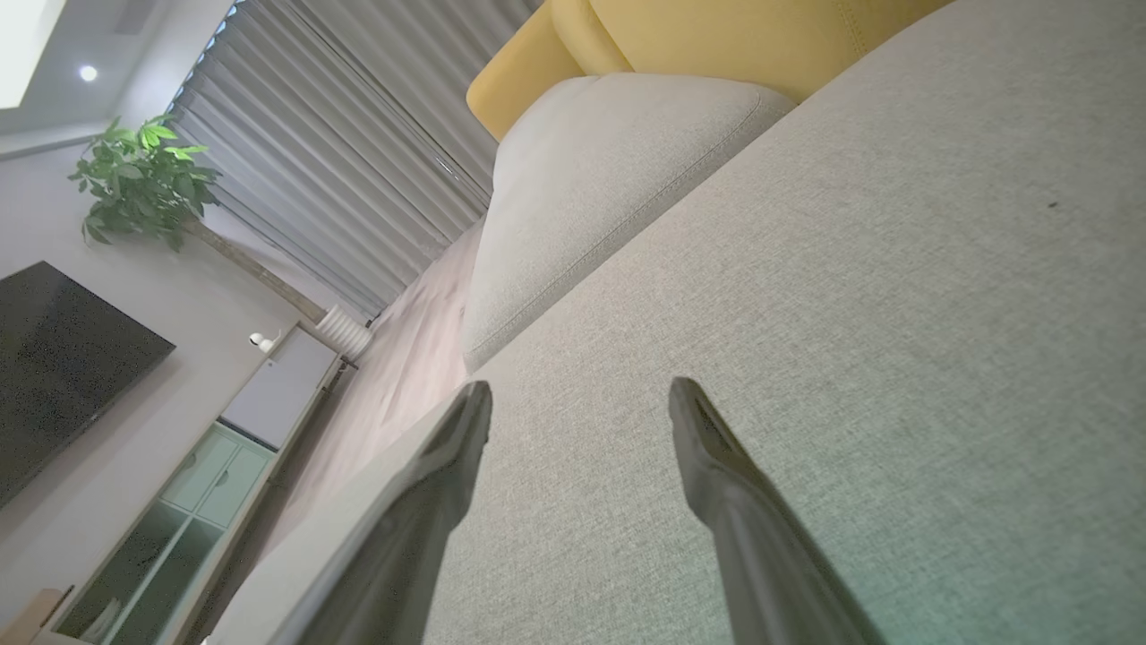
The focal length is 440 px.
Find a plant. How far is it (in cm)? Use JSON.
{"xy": [142, 179], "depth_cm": 244.9}
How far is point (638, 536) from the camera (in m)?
0.178
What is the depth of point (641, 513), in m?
0.183
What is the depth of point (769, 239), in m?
0.240
